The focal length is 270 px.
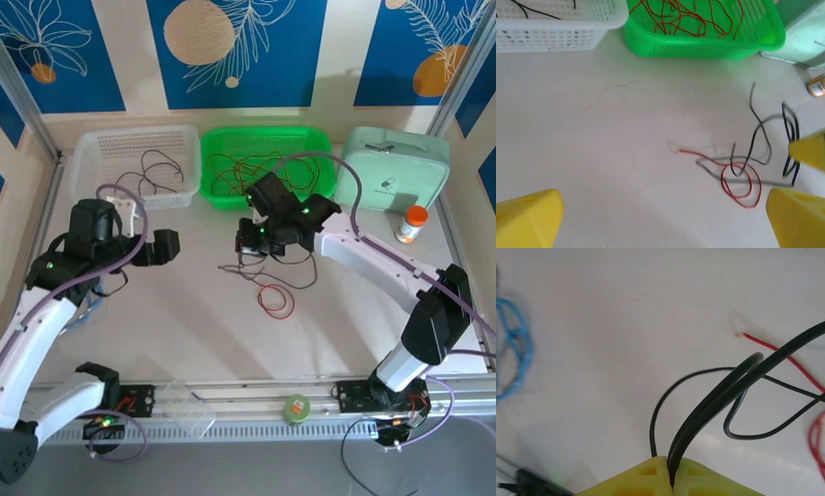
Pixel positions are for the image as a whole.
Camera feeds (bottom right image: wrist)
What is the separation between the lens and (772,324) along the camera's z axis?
0.239m

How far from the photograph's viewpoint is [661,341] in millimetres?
303

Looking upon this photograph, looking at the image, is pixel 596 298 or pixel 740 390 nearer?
pixel 740 390

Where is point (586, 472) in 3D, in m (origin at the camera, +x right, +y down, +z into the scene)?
(-0.110, 0.149, 0.402)

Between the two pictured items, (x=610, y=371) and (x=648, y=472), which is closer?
(x=648, y=472)

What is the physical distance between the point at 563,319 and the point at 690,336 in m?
0.199

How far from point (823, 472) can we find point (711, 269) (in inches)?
8.38

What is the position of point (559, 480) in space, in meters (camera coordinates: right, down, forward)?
(-0.163, 0.176, 0.439)

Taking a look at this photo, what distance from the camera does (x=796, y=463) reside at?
9.57 inches

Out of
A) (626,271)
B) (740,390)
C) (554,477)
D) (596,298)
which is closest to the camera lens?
(740,390)

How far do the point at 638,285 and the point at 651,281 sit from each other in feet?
0.059

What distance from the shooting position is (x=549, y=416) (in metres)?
0.431

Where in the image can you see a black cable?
(725, 393)

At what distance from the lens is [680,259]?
278mm

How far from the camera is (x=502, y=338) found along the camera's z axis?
462 mm

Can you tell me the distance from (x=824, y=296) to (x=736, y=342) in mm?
81

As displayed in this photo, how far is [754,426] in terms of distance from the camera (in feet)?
0.851

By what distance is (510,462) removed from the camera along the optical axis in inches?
20.22
